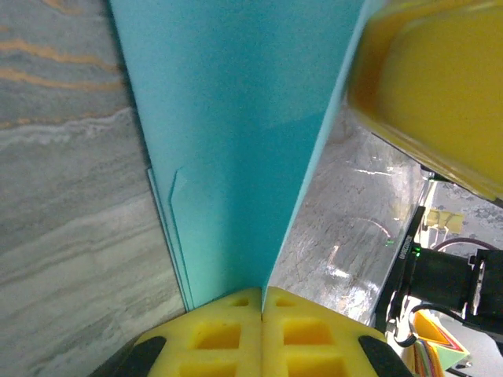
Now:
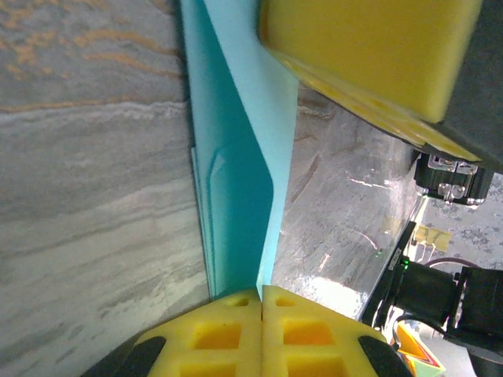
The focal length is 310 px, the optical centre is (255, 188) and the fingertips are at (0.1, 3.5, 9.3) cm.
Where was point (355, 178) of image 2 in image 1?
[356, 167]
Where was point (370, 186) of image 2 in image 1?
[372, 174]
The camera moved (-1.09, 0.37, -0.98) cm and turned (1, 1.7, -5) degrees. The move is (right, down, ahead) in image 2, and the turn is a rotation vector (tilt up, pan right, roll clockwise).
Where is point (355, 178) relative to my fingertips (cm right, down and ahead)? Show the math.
Match in image 1: (356, 167)
Lens distortion: small
Without the rotation = (356, 167) rotated by (-1, -1.7, 5) degrees = (347, 181)
Disparity in x = 347 − 355 = -8 px, too small to triangulate
Depth by eye ≈ 17.2 cm
Right of the camera = (x − centre x) × depth ÷ focal length = (355 − 255) × 17.2 ÷ 310 = 5.5 cm
Down from the camera = (y − centre y) × depth ÷ focal length = (178 − 188) × 17.2 ÷ 310 = -0.6 cm
From the fingertips = (right, down, depth) − fingertips = (5.5, -0.6, 17.2) − (0.1, 3.5, 9.3) = (5.4, -4.1, 7.9) cm
Would closing now pinch that exact spot? no
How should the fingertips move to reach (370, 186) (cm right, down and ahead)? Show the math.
Match in image 1: (372, 174)
Lens distortion: small
Without the rotation = (372, 174) rotated by (-1, -1.7, 5) degrees = (362, 189)
Disparity in x = 362 − 370 = -8 px, too small to triangulate
Depth by eye ≈ 20.6 cm
Right of the camera = (x − centre x) × depth ÷ focal length = (370 − 255) × 20.6 ÷ 310 = 7.6 cm
Down from the camera = (y − centre y) × depth ÷ focal length = (186 − 188) × 20.6 ÷ 310 = -0.1 cm
From the fingertips = (right, down, depth) − fingertips = (7.6, -0.1, 20.6) − (0.1, 3.5, 9.3) = (7.5, -3.6, 11.3) cm
Would closing now pinch that exact spot? no
